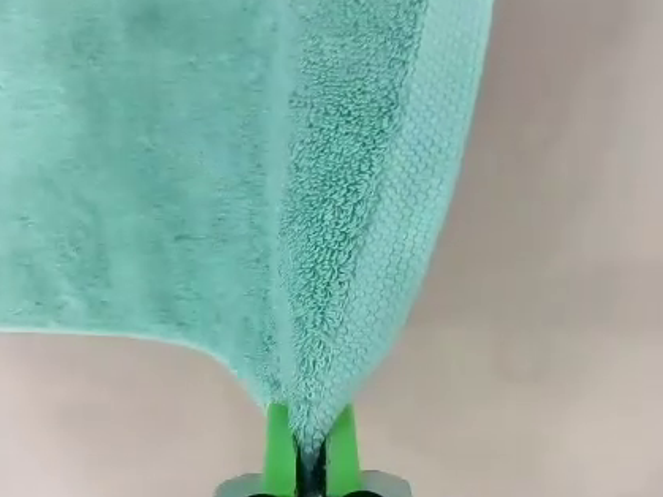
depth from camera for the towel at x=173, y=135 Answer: I'd estimate 227 mm.
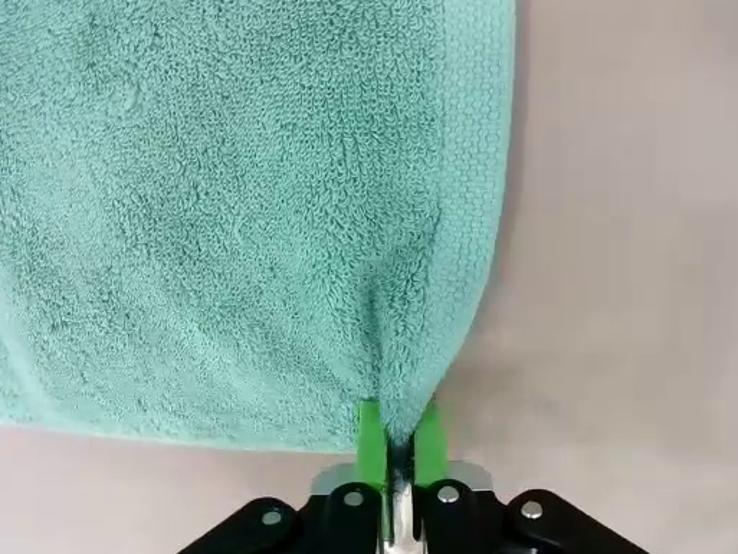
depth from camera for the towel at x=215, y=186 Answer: I'd estimate 132 mm.
